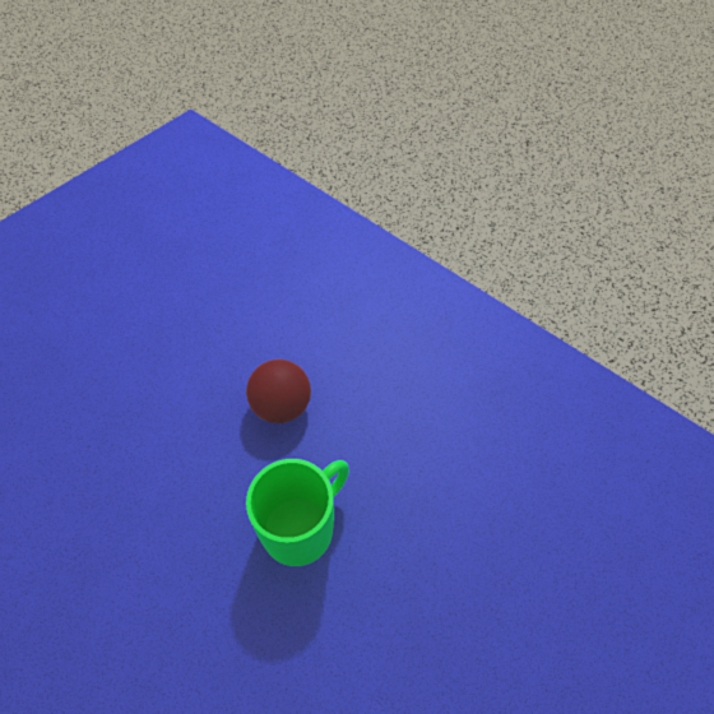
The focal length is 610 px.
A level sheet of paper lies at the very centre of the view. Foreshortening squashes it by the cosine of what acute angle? Roughly 33°.
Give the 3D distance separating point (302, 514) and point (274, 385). Roughly 127 mm.
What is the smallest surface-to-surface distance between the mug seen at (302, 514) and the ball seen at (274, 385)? Roughly 67 mm.
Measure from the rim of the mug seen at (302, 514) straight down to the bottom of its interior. Roughly 81 mm.
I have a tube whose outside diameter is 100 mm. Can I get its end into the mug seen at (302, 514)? No.
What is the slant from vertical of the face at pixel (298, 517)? Roughly 90°.
